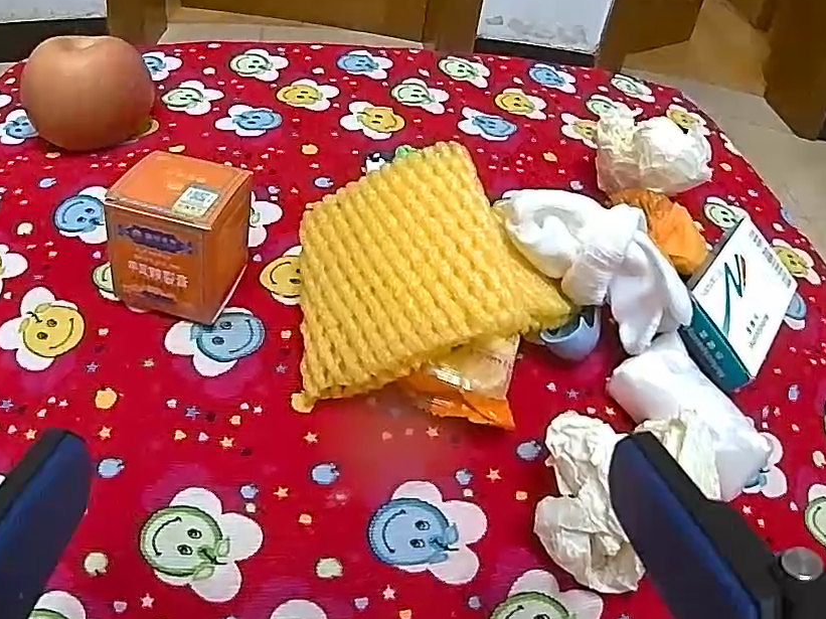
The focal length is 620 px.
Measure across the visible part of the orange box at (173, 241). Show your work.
Actual span ~ 6.2 cm
Endpoints: (156, 311), (194, 157)
Span in pixels = sqrt((194 - 156)**2 + (311 - 157)**2) = 159 px
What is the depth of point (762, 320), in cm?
24.1
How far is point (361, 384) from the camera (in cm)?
21.1
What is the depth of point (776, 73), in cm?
183.3
